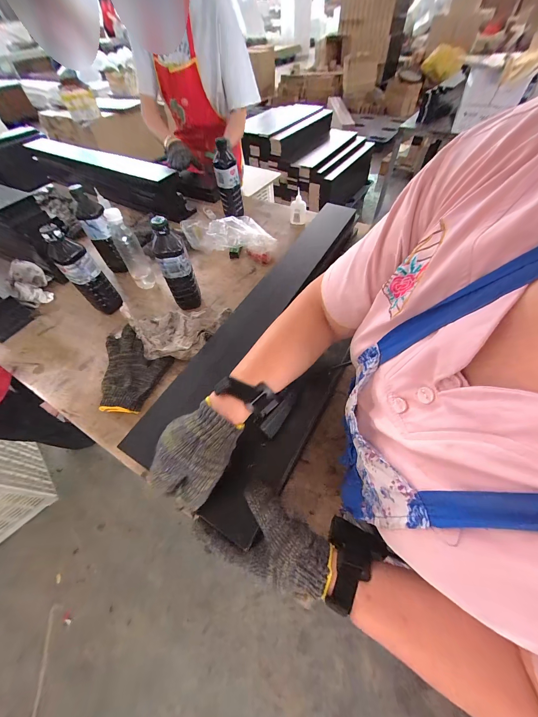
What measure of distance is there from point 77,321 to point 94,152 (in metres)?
0.973

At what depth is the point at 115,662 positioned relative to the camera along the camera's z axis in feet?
2.686

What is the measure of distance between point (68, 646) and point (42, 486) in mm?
536

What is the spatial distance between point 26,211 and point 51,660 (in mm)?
1351

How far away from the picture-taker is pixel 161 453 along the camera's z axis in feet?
0.906

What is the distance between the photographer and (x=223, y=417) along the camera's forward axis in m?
0.290

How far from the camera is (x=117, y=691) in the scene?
2.584 ft

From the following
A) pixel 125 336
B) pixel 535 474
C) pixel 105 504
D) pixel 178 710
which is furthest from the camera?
pixel 105 504

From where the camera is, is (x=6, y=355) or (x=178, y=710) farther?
(x=178, y=710)

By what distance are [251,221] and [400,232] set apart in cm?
60.2

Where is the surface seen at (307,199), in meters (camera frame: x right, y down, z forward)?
(0.321, -1.331, 2.130)

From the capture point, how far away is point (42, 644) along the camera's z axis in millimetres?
841

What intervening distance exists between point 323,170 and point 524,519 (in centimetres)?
240.1

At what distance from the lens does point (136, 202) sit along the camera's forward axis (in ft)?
2.867

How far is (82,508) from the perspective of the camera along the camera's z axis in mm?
1072

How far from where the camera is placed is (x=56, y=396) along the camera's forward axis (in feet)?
1.679

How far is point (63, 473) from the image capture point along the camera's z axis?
1128mm

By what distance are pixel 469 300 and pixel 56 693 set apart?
1468mm

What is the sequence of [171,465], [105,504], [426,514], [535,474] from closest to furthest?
1. [535,474]
2. [426,514]
3. [171,465]
4. [105,504]

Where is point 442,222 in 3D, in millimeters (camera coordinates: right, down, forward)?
(125, -98, 183)

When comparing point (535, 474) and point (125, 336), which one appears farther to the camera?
point (125, 336)

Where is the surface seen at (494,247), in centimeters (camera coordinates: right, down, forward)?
(13.5, -6.6, 15.2)

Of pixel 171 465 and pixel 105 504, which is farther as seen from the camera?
pixel 105 504
